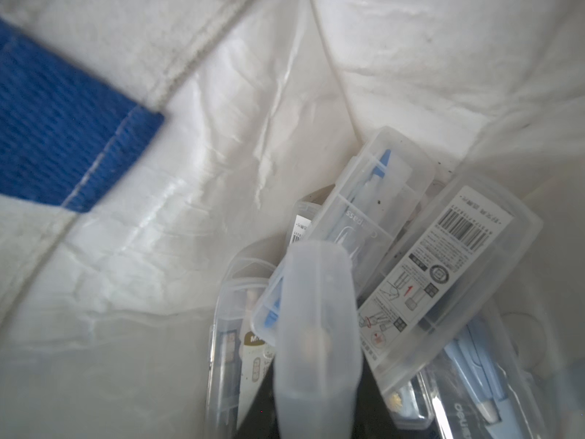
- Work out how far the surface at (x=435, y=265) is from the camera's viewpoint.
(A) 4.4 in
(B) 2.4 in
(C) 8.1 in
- (A)
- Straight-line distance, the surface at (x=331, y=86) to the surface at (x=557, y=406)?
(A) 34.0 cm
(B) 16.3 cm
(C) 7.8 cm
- (B)
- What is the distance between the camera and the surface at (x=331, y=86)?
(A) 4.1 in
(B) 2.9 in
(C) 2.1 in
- (A)
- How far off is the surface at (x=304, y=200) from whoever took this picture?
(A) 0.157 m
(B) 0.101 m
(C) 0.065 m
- (A)
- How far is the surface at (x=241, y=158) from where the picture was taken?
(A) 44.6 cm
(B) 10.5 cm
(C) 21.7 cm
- (B)
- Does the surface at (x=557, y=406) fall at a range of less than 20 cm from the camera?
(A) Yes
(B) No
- (A)
